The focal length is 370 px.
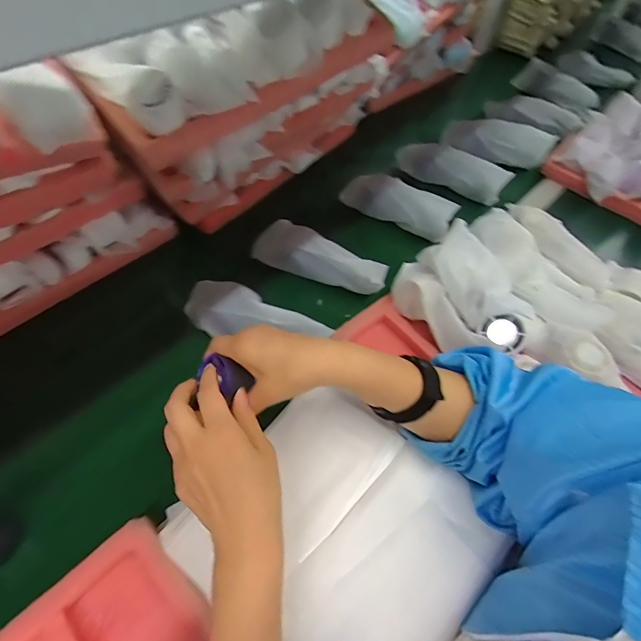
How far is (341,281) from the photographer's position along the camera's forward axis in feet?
1.79

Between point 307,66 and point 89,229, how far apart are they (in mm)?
377

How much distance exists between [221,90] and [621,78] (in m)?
1.12

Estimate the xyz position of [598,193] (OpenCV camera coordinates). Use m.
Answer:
(0.524, -0.240, 0.700)

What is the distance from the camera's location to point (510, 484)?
0.30m

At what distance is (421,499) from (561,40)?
1.40 meters

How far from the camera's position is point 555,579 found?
24.9cm

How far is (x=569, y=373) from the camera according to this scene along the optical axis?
1.136ft

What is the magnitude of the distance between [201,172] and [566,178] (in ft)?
2.23

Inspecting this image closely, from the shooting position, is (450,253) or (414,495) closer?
(414,495)

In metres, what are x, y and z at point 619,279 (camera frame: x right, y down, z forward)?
(0.418, -0.057, 0.520)

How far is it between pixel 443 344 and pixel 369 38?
473 mm

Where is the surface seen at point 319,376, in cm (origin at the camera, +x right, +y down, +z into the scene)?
(-0.1, 5.0, 33.0)

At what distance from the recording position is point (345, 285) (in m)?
0.55

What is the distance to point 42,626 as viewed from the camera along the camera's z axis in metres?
0.31

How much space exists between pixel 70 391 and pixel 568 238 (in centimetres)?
84.9

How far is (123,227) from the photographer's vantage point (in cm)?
54.7

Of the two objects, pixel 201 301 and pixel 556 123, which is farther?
pixel 556 123

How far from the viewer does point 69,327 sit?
25.81 inches

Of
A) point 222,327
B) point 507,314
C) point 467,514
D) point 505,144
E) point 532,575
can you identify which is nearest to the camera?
point 532,575

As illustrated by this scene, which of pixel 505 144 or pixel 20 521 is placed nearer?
pixel 20 521

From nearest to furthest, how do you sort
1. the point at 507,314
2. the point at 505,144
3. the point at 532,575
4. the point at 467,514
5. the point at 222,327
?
the point at 532,575
the point at 467,514
the point at 507,314
the point at 222,327
the point at 505,144

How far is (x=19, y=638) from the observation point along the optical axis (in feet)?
1.01
